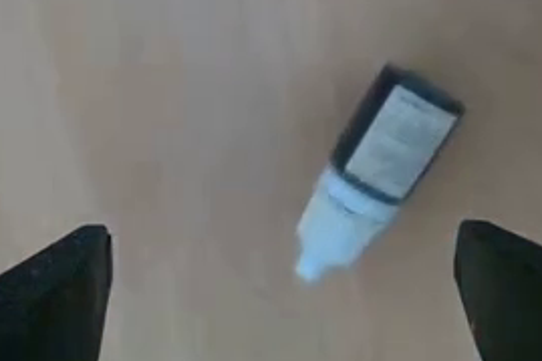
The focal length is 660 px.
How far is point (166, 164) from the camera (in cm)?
16.0
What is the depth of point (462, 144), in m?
0.138
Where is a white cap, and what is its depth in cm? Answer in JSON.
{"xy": [347, 216], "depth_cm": 13.4}
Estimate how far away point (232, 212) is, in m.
0.156
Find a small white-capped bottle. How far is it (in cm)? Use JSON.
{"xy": [405, 117], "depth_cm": 12.7}
